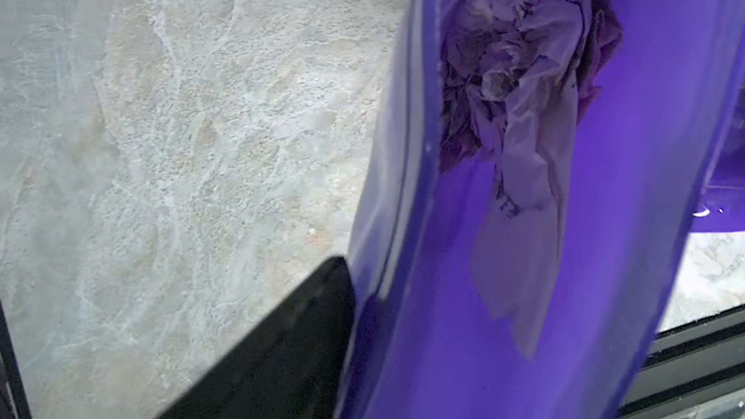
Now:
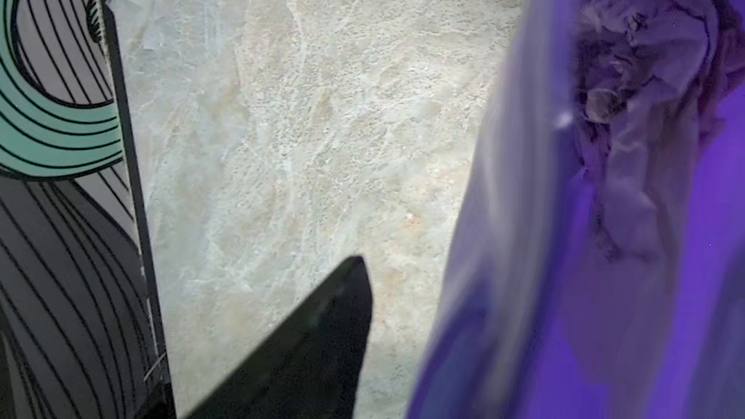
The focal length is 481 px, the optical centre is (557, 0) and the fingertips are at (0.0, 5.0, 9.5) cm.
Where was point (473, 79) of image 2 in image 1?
[367, 83]
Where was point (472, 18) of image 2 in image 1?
[361, 23]
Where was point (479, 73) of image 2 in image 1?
[373, 76]
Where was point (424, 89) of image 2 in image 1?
[316, 100]
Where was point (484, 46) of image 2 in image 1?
[375, 49]
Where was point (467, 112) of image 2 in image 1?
[364, 117]
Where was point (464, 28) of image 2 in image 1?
[354, 34]
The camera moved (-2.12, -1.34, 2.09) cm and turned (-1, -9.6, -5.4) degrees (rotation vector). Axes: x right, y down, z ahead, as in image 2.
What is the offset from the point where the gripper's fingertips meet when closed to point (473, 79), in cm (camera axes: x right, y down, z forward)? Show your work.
Same point in image 1: (367, 83)
Lens distortion: small
With the camera's turn undone = (367, 83) rotated by (1, 9.6, 5.4) degrees = (449, 57)
Parallax in x = 449 - 473 = -24 px
Pixels from centre = 449 - 557 = -108 px
Depth = (focal length * move right - pixels from centre * move ahead) / parallax = (481 * (-2.12) - (-108) * 2.09) / (-24) = (-1019.72 - (-225.72)) / (-24) = -794 / (-24) = 33.1 cm
Right of the camera: about -5.8 cm
Down from the camera: about 5.1 cm
Offset = (right, down, depth) - fingertips = (-5.8, 5.1, 33.1) - (0.0, 5.0, 9.5) = (-5.8, 0.1, 23.6) cm
Would the fingertips close on that exact spot? no
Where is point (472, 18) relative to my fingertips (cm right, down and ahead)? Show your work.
Same point in image 1: (361, 23)
Lens distortion: small
With the camera's turn undone = (361, 23) rotated by (1, 9.6, 5.4) degrees = (449, 0)
Parallax in x = 449 - 472 = -23 px
Pixels from centre = 449 - 557 = -108 px
Depth = (focal length * move right - pixels from centre * move ahead) / parallax = (481 * (-2.12) - (-108) * 2.09) / (-23) = (-1019.72 - (-225.72)) / (-23) = -794 / (-23) = 34.5 cm
Right of the camera = (x - centre x) * depth / focal length = (472 - 557) * 34.5 / 481 = -6.1 cm
Down from the camera = (y - centre y) * depth / focal length = (18 - 0) * 34.5 / 481 = 1.3 cm
Offset = (right, down, depth) - fingertips = (-6.1, 1.3, 34.5) - (0.0, 5.0, 9.5) = (-6.1, -3.7, 25.0) cm
Would the fingertips close on that exact spot? no
